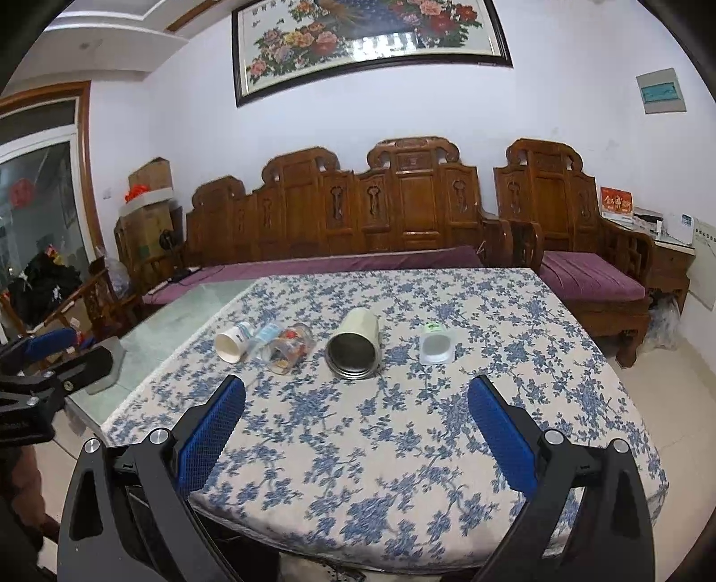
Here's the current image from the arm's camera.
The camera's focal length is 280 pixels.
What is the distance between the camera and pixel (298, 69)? 127.0 centimetres
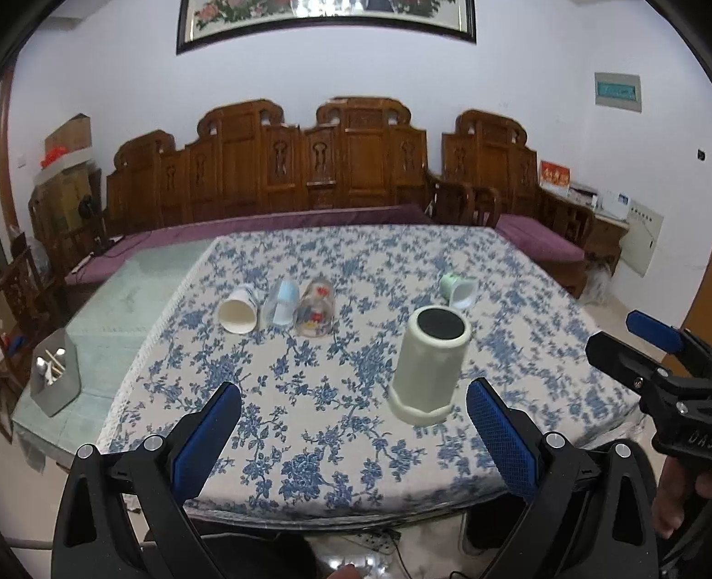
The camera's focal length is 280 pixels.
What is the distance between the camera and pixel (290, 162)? 140.5 centimetres
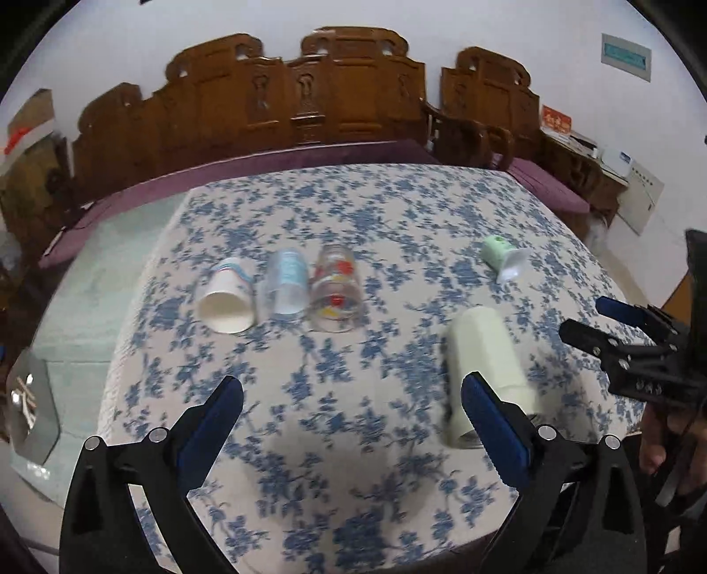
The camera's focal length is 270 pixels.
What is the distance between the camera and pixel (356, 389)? 28.2 centimetres
